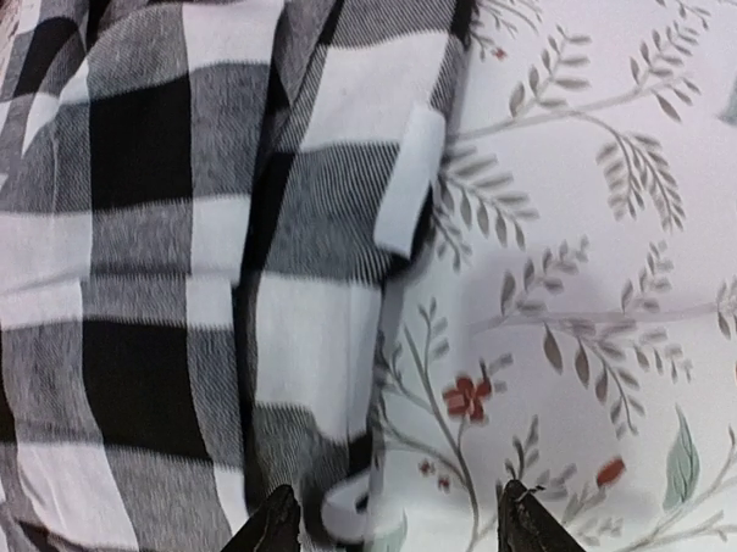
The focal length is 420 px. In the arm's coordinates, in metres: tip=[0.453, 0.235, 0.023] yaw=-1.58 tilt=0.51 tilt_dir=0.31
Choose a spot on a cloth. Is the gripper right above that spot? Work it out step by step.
Cloth: at (199, 151)
Going straight down, the gripper lands at: (407, 480)
Error right in the image ≈ -0.052 m
Error up in the image ≈ 0.092 m
Image right, in the arm's axes = (cos(yaw), sin(yaw)) = (cos(-1.58), sin(-1.58)) = (-0.009, -1.000)
Image up, in the arm's axes = (-sin(yaw), cos(yaw)) = (1.000, -0.009)
Move = error right × image right + error up × image up = -0.052 × (-0.009, -1.000) + 0.092 × (1.000, -0.009) = (0.092, 0.051) m
Goal = tip + move = (0.453, 0.235) + (0.092, 0.051) = (0.545, 0.286) m
Distance to move = √(0.092² + 0.051²) = 0.105 m
Lined up (within 0.02 m)? 0.105 ≥ 0.02, so no
